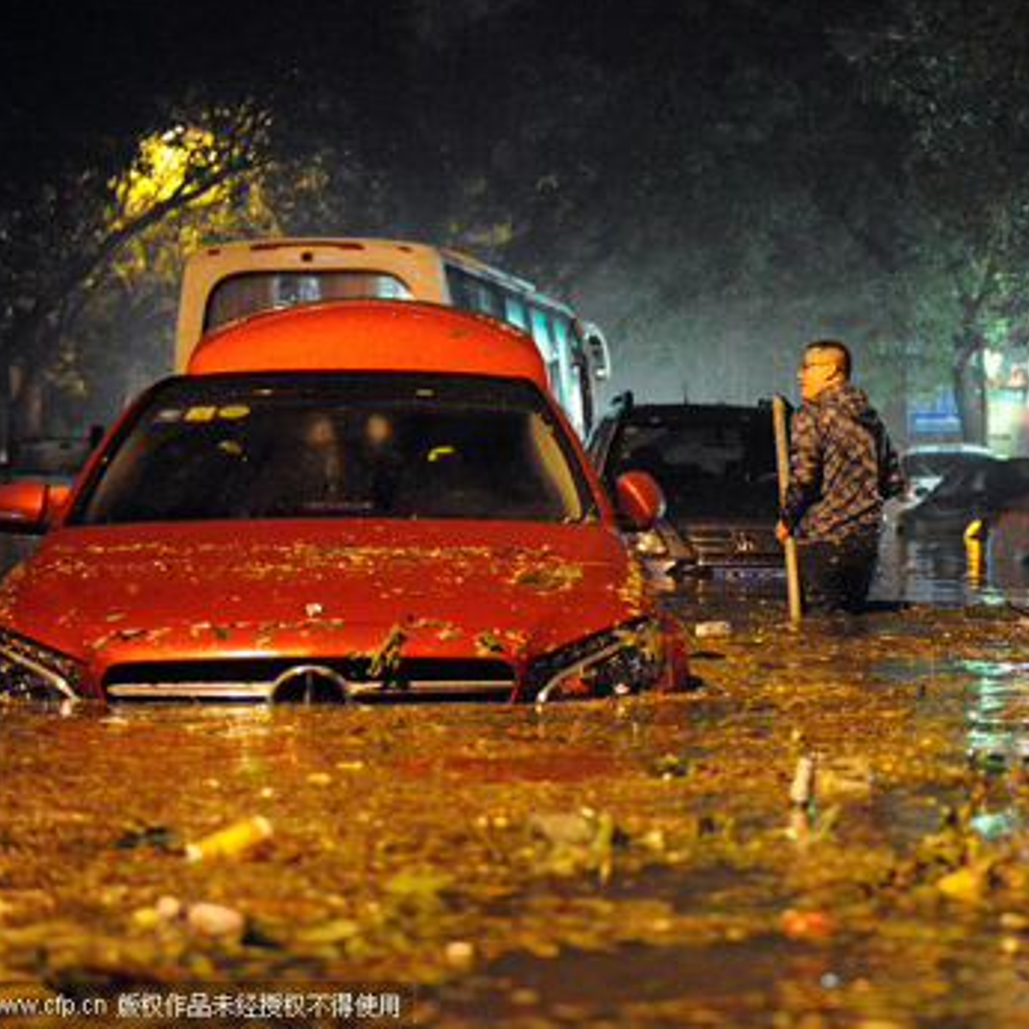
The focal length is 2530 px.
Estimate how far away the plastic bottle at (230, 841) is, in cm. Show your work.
Opposite edges: (190, 860), (271, 823)
True size ≈ 19.9 cm
Size in the image = √((271 − 190)² + (860 − 823)²) = 89 px
Distance from the camera = focal length × true size ÷ size in the image = 2530 × 19.9 ÷ 89 = 565.7 cm
